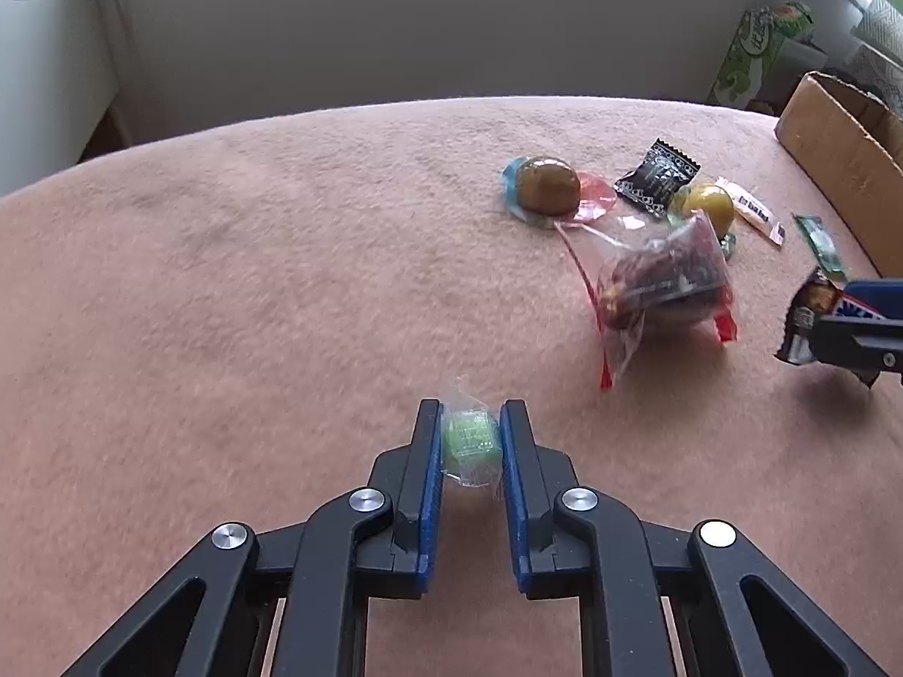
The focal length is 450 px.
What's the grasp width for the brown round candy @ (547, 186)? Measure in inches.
1.1 inches
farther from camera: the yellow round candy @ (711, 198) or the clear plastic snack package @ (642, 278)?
The yellow round candy
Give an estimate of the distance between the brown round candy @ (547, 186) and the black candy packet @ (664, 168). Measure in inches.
2.9 inches
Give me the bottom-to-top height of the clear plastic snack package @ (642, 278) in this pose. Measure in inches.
1.3 inches
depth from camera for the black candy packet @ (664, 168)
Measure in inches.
8.1 inches
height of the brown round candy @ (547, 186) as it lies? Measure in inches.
0.7 inches
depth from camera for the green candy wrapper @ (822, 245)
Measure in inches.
8.0 inches
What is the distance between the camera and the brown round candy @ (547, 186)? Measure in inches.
7.1 inches
